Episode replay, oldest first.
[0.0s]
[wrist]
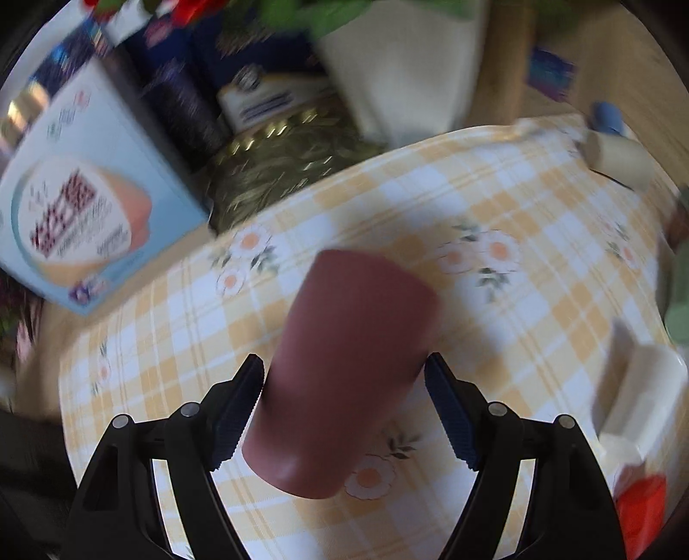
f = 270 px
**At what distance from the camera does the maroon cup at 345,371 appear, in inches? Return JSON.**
{"answer_in": 3.7}

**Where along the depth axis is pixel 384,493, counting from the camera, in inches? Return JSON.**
{"answer_in": 4.5}

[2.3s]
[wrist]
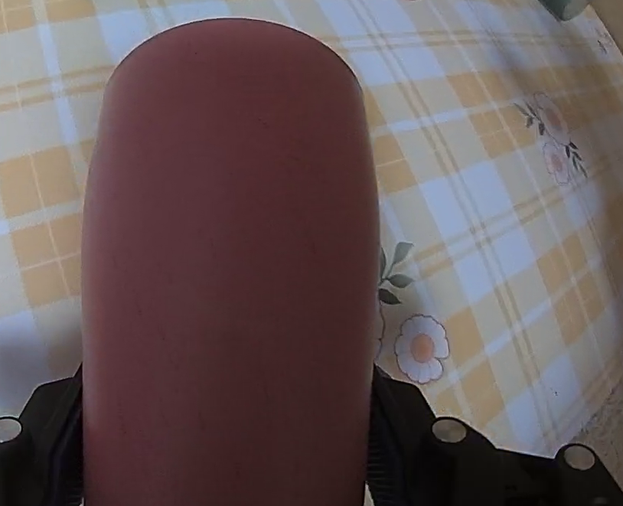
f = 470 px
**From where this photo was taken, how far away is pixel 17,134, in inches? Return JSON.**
{"answer_in": 5.0}

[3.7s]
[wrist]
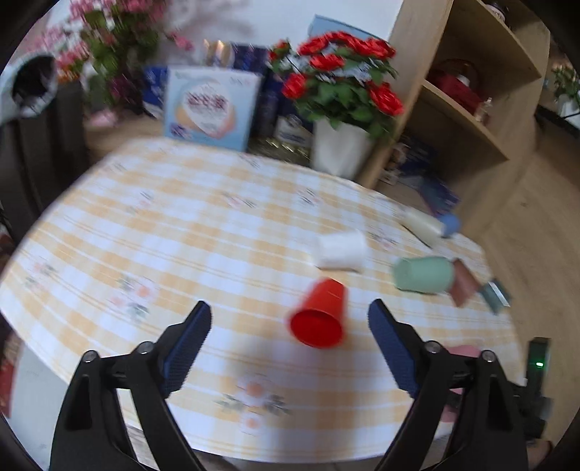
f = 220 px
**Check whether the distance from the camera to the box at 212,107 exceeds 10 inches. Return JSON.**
{"answer": true}

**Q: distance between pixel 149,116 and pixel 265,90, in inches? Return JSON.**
{"answer_in": 20.7}

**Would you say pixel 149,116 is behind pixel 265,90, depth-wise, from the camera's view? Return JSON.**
{"answer": true}

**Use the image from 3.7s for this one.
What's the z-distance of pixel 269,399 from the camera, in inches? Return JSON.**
{"answer_in": 7.4}

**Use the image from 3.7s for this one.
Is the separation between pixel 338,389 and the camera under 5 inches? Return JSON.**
{"answer": false}

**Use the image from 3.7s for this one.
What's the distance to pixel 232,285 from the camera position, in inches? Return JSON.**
{"answer_in": 10.8}

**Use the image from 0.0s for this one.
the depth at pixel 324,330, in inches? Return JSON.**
{"answer_in": 3.9}

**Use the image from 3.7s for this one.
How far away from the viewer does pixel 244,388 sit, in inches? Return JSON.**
{"answer_in": 7.4}

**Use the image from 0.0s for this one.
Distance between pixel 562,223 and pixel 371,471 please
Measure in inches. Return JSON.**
{"answer_in": 9.7}

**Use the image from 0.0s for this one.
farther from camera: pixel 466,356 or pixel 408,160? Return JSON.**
{"answer": "pixel 408,160"}

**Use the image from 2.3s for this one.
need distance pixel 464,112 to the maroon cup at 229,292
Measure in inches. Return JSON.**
{"answer_in": 7.5}

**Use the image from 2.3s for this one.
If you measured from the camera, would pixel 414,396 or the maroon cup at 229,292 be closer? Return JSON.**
{"answer": "maroon cup at 229,292"}

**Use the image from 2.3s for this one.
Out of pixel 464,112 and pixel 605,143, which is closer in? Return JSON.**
{"answer": "pixel 464,112"}

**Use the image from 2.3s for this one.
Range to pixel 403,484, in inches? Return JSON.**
{"answer_in": 3.0}

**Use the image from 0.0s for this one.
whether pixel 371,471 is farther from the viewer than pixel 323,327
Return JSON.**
{"answer": true}

